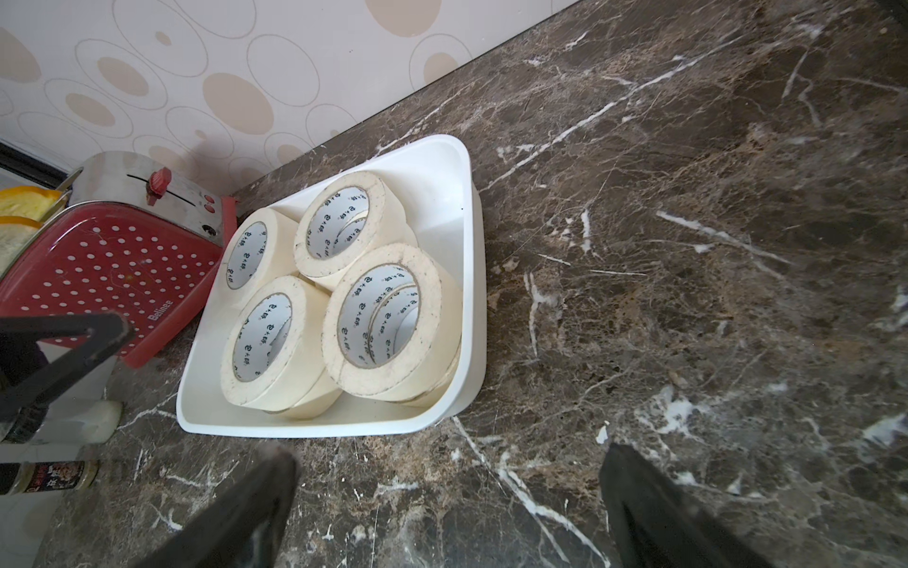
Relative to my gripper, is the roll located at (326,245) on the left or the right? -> Left for the roll located at (326,245).
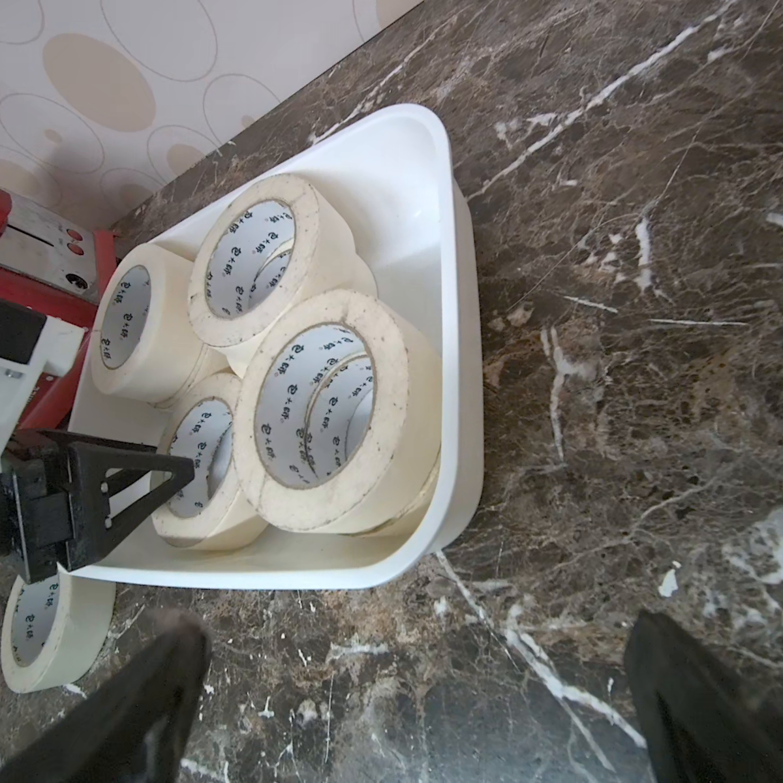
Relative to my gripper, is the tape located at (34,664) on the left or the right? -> Left for the tape located at (34,664).
